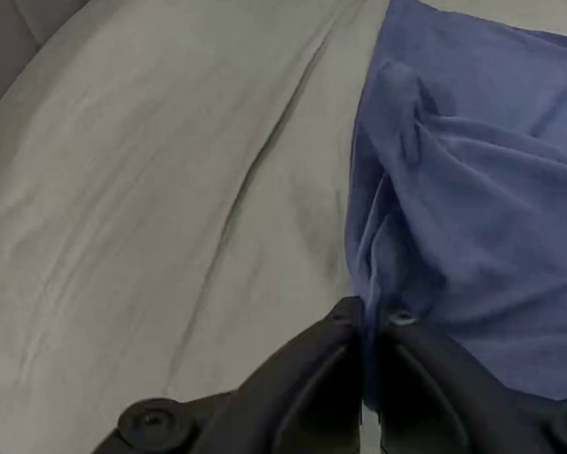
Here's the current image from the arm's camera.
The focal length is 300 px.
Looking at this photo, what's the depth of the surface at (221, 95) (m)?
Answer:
0.221 meters.
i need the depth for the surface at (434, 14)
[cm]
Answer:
22.1 centimeters.
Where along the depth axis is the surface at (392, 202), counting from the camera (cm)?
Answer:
15.9 centimeters.
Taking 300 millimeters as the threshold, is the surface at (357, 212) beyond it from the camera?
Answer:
No.
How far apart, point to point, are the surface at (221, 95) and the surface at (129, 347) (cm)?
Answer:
18.5 centimeters.
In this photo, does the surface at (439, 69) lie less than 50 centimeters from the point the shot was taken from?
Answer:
Yes.
